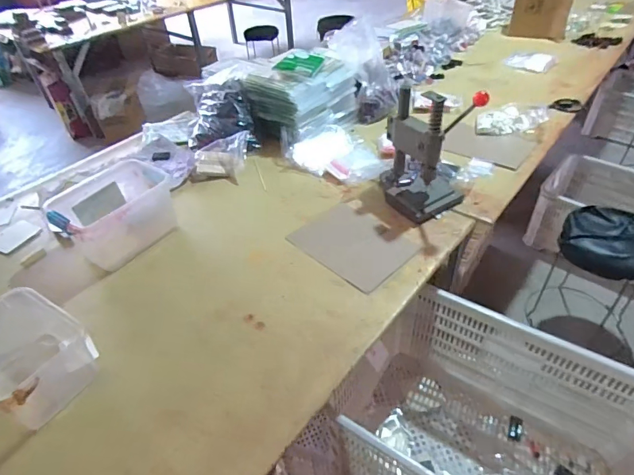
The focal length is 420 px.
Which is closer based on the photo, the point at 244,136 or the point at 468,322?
the point at 468,322

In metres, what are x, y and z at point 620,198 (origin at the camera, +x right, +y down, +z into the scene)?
(1.607, -0.205, 2.203)

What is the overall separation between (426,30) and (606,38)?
910 mm

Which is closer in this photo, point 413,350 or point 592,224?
point 413,350

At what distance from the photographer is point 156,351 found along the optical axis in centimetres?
87.9

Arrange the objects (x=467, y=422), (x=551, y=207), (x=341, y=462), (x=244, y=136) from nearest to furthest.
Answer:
(x=341, y=462) < (x=467, y=422) < (x=244, y=136) < (x=551, y=207)

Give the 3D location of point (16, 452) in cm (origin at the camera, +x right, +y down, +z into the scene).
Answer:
(-51.8, 37.2, 71.7)

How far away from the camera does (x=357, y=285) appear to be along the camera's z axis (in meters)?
0.960

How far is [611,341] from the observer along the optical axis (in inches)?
63.33

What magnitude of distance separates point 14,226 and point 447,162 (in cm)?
132.6

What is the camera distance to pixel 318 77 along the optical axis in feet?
4.681

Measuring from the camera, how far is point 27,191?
52.29 inches

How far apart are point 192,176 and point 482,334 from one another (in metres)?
0.981

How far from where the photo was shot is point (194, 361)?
34.40 inches

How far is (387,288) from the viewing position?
3.086 ft

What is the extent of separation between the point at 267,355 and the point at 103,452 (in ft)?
1.112

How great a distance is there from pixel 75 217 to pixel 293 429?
0.793 metres

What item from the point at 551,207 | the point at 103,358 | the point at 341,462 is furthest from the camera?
the point at 551,207

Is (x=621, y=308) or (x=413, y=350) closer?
(x=413, y=350)

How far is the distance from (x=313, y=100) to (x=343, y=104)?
0.170 m

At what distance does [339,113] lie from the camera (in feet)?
5.015

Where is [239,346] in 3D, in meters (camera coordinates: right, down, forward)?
(-0.167, 0.235, 0.897)

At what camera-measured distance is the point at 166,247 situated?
43.41 inches
